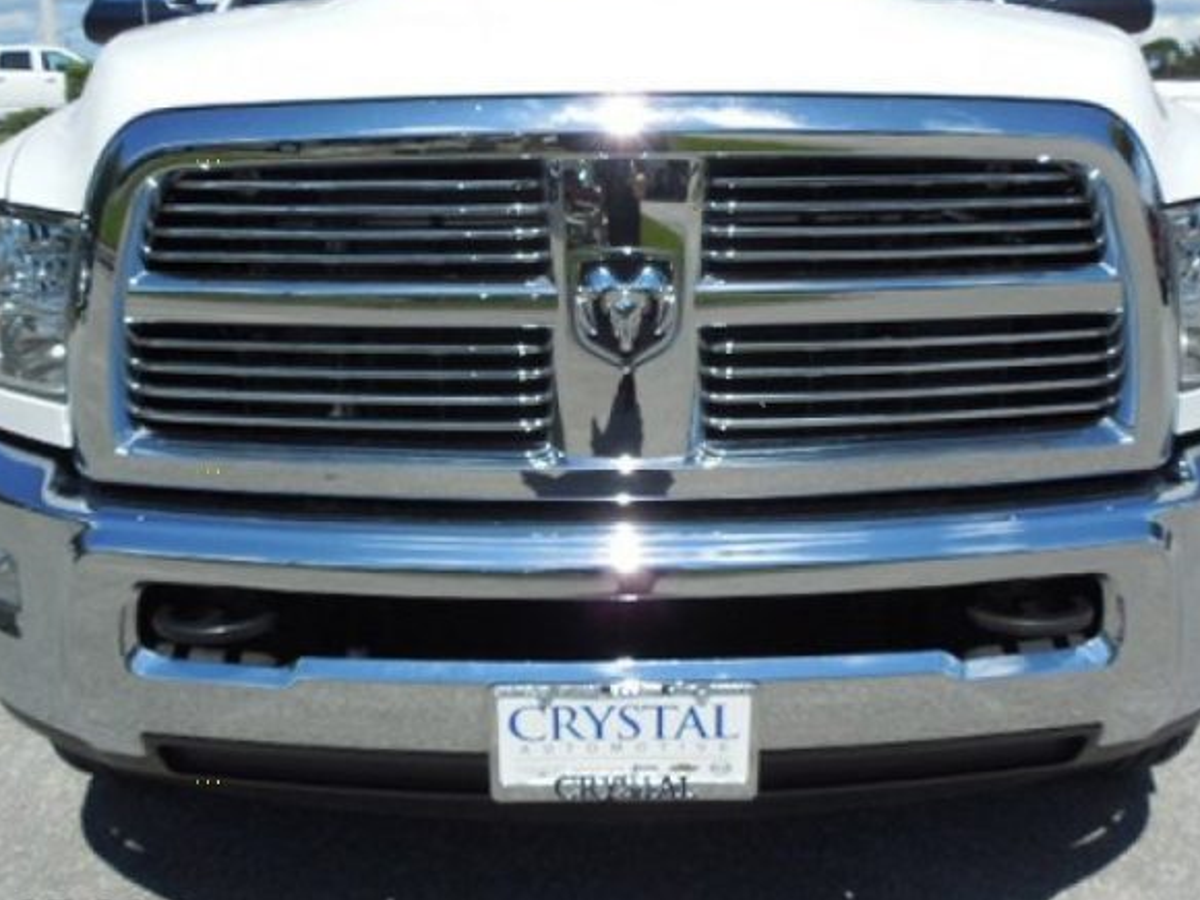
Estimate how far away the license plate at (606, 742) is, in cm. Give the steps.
Edge pixels: (491, 745), (755, 747)
Actual size ≈ 38.3 cm
Size in pixels = √((755 - 491)² + (747 - 745)²) = 264 px
Focal length ≈ 1400 px
Distance from the camera = focal length · actual size / size in pixels = 1400 · 38.3 / 264 = 203.1 cm
